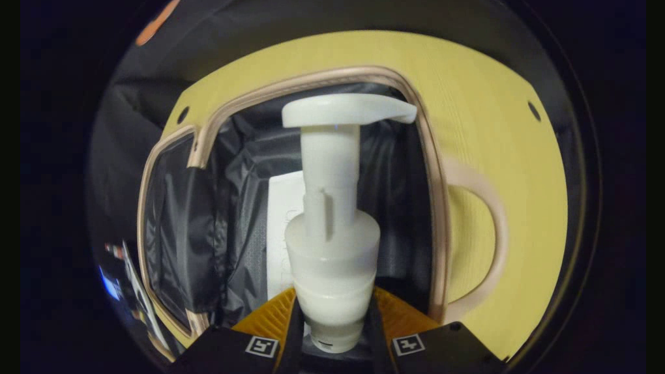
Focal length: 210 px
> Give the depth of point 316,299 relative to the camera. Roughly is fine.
9 centimetres.
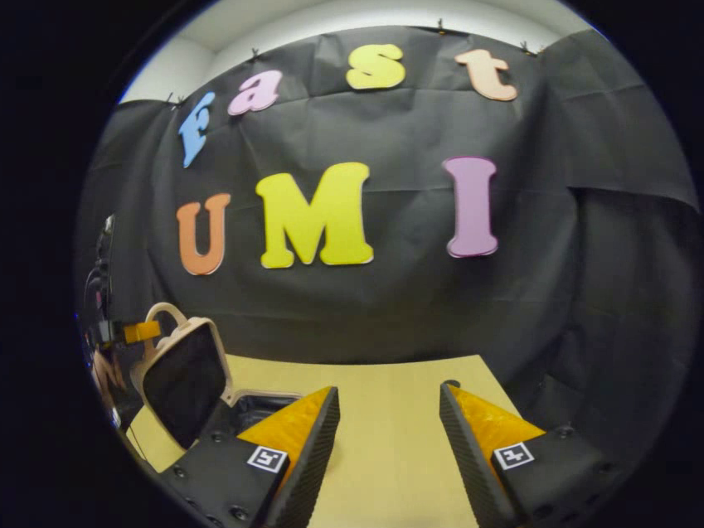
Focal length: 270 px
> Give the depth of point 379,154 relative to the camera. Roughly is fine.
71 centimetres.
